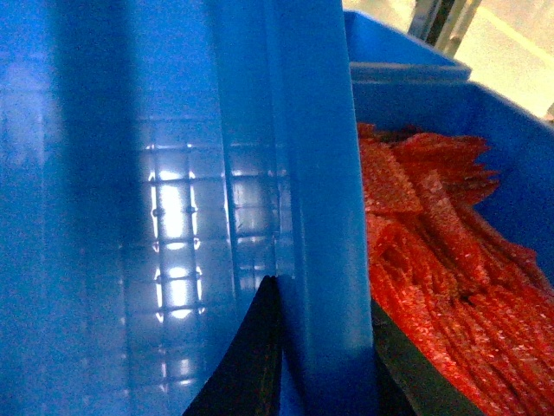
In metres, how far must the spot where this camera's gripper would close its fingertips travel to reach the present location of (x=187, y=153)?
0.151

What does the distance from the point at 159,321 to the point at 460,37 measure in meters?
0.862

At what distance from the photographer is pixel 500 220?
46.8cm

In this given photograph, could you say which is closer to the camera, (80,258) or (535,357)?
(80,258)

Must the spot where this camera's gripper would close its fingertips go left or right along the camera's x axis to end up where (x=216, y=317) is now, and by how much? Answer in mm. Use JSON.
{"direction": "left", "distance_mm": 50}

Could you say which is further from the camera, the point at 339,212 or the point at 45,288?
the point at 45,288

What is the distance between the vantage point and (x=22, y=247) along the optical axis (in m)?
0.196

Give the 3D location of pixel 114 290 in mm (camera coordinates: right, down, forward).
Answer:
(-99, 44, 204)

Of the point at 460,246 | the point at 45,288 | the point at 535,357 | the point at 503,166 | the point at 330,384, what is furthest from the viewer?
the point at 503,166

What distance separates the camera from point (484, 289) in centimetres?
34.9

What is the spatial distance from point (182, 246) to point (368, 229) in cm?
15.2

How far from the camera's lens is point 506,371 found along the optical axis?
0.919 ft

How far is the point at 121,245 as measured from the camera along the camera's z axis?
20.7 cm

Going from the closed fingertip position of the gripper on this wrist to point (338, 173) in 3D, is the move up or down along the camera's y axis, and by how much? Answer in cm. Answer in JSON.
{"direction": "up", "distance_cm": 3.1}

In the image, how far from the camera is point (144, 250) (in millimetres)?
210

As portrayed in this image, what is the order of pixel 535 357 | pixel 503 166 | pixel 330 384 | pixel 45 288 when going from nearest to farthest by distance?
pixel 330 384, pixel 45 288, pixel 535 357, pixel 503 166

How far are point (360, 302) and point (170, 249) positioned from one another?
0.167 m

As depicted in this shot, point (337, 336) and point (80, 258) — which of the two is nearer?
point (337, 336)

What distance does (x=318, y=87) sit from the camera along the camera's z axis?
0.073 meters

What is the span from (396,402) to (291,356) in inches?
0.90

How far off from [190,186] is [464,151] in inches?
15.78

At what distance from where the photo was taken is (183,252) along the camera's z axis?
8.38 inches

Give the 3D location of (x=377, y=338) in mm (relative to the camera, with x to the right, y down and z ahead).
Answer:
(22, 28, 81)

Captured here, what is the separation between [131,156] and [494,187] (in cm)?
46.9

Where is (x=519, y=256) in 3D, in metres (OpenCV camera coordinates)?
(0.261, 0.045, 0.383)

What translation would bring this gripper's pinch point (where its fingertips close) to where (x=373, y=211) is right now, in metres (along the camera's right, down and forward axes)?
(0.088, -0.028, 0.276)

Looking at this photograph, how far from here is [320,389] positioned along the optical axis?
67 mm
